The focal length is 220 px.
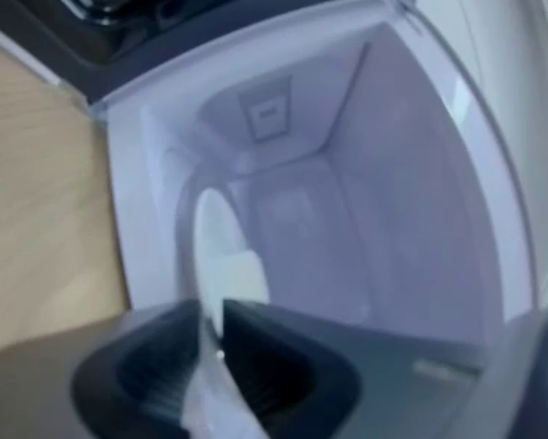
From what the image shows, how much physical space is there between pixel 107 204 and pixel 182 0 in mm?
130

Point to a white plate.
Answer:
(220, 247)

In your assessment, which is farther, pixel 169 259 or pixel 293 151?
pixel 293 151

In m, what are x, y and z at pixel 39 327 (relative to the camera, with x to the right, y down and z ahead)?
(-0.093, 0.051, 0.057)

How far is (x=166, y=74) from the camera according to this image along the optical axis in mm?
108

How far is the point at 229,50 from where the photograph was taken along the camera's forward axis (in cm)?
11.1

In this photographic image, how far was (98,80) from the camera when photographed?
0.090 m

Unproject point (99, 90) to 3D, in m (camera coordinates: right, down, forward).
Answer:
(-0.106, -0.081, 0.096)

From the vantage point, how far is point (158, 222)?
11.0 cm

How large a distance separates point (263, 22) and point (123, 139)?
0.113m

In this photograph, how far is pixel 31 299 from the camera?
0.056m

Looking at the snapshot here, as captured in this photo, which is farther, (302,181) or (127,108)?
(302,181)

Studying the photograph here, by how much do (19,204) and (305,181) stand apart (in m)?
0.352

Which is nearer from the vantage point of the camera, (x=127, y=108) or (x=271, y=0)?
(x=271, y=0)

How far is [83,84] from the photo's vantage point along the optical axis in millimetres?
86

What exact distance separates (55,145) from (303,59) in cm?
16.3

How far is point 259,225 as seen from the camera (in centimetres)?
36.0

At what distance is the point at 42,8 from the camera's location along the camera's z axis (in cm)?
3.6
